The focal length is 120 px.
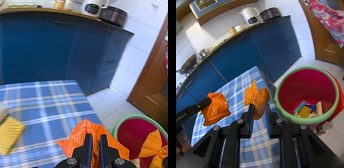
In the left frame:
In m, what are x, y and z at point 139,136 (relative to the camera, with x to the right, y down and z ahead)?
(0.226, 0.206, 0.420)

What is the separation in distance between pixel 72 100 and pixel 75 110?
45mm

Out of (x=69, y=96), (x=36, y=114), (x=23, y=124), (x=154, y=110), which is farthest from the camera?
(x=154, y=110)

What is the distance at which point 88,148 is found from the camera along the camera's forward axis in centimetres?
8.3

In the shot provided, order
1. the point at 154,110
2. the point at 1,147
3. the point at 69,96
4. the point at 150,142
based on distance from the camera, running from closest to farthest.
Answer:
the point at 150,142 < the point at 1,147 < the point at 69,96 < the point at 154,110

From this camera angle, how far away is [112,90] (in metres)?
1.570

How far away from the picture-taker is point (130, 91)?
1.399m

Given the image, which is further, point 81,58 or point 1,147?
point 81,58

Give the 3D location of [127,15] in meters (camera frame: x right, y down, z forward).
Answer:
(0.472, -0.824, 1.192)

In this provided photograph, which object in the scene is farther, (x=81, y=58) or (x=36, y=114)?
(x=81, y=58)

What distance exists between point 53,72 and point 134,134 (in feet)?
2.039

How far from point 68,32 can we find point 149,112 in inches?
47.55

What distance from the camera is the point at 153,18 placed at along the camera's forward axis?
1001 mm

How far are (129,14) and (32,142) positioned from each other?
1480 millimetres

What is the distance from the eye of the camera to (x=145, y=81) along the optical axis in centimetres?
121.7

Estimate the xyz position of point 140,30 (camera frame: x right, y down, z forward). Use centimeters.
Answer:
(59.3, -62.2, 113.9)

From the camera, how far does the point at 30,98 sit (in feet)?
1.092

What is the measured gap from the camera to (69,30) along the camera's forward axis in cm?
69.8

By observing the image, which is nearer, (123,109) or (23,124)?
(23,124)

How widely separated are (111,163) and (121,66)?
1.443m

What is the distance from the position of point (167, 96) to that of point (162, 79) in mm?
192

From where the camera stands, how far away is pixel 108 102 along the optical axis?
1.328 metres

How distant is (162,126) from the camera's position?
1126mm
